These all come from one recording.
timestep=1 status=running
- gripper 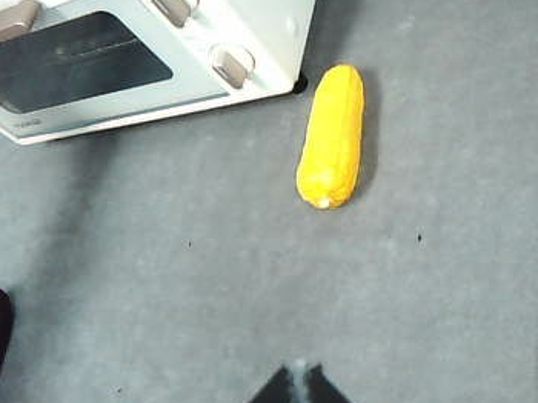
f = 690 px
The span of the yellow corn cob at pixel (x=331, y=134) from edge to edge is 0.043 m.
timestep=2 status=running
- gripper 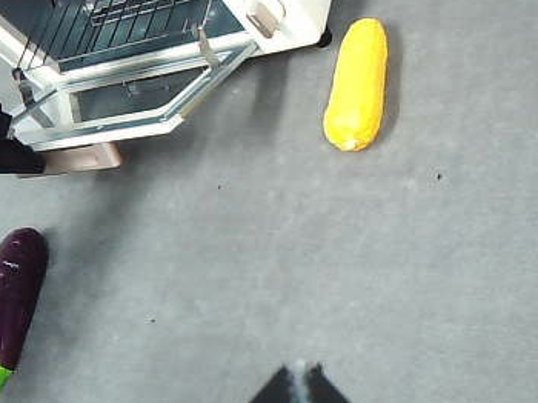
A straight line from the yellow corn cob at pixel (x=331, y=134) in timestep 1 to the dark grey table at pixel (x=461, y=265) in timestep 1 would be 0.144 m long.
